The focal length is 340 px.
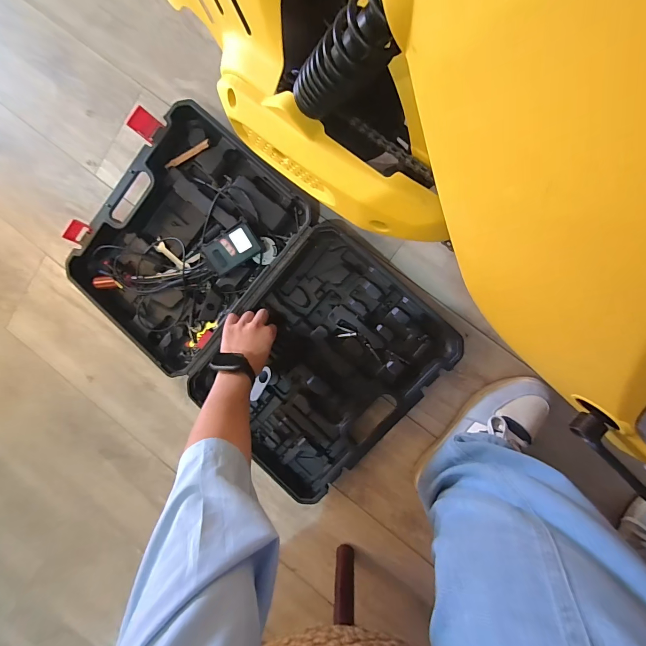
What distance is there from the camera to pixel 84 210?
0.69m

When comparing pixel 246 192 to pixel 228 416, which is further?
pixel 246 192

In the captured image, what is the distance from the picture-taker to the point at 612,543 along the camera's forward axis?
0.25 metres

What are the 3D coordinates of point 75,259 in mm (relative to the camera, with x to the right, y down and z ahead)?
(-495, -127, 672)

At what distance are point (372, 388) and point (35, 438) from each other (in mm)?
773

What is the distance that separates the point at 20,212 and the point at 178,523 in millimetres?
809

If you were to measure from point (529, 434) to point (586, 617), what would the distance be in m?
0.39

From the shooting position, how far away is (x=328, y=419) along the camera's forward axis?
1.995 feet

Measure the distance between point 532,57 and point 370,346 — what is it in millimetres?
461

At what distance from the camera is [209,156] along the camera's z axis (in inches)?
24.32

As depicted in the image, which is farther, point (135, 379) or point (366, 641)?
point (135, 379)

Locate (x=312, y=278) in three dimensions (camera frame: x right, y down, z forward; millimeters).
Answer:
(-19, -82, 617)

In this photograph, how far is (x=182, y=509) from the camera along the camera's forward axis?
0.929ft

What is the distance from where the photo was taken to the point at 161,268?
64.8cm

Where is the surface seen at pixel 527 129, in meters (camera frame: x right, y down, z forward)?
(0.271, -0.257, 0.445)

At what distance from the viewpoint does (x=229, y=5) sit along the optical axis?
31.9 cm

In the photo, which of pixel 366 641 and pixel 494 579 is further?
pixel 366 641

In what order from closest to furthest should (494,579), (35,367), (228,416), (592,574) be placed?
(592,574) < (494,579) < (228,416) < (35,367)

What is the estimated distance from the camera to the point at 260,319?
1.857 ft

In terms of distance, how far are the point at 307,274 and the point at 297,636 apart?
1.832ft

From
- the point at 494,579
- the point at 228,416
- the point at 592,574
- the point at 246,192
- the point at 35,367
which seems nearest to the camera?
the point at 592,574

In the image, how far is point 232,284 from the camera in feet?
2.08

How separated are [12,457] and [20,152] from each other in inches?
26.74
